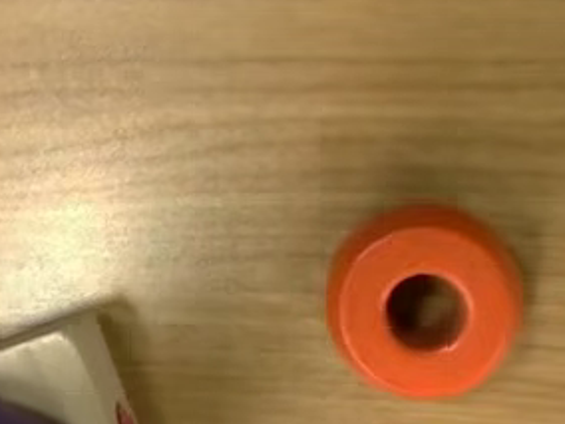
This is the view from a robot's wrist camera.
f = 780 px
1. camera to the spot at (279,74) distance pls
7.2 in.
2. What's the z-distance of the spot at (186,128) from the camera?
7.4 in.
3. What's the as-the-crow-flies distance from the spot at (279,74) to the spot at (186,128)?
1.0 in.
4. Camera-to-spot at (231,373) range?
7.7 in.
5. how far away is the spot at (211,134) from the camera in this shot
7.3 in.
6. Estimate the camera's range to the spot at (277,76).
7.2 in.
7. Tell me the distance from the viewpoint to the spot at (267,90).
7.2 in.
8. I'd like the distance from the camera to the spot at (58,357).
7.0 in.
